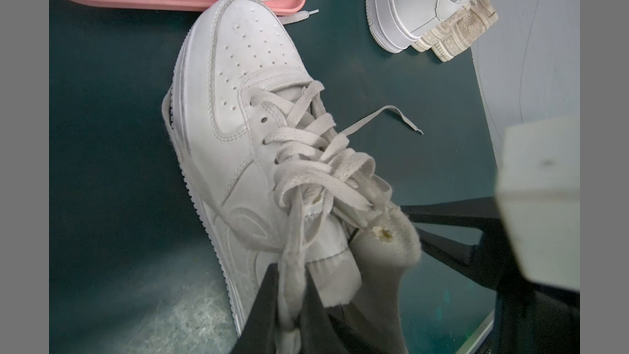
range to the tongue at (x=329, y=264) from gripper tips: 2 cm
